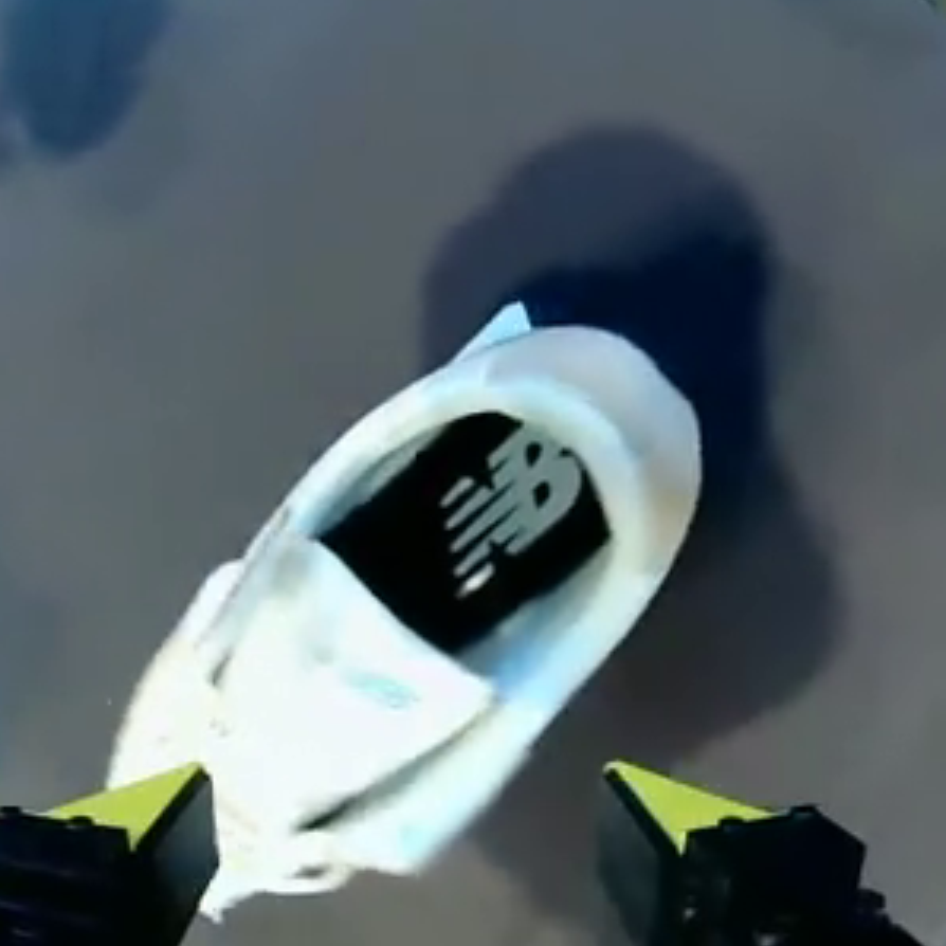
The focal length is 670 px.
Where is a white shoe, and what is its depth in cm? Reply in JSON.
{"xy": [357, 741], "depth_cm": 16.8}
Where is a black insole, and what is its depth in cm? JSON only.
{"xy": [490, 519], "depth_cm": 20.2}
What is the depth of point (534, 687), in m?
0.164
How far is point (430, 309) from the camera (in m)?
0.237
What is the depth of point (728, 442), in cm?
22.2
